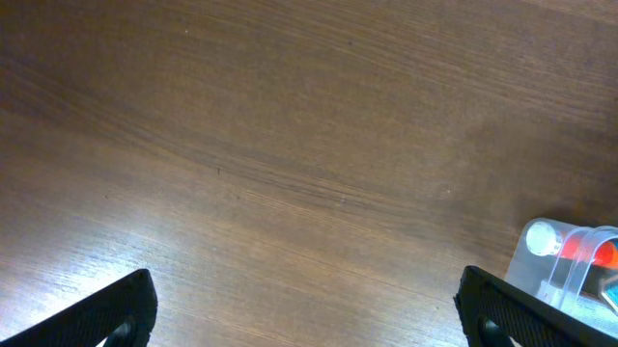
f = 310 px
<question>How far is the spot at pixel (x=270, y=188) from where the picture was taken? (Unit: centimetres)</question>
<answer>roughly 36.3 centimetres</answer>
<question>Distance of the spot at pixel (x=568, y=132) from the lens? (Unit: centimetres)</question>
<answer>roughly 33.7 centimetres</answer>
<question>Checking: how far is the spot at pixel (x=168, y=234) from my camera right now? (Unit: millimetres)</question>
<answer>roughly 376 millimetres</answer>
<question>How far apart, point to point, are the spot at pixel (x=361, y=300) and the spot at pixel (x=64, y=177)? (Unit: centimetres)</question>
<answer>roughly 38.9 centimetres</answer>
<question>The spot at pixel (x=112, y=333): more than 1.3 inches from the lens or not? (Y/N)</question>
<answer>Y</answer>
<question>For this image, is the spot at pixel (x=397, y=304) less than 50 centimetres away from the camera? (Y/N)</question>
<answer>Y</answer>
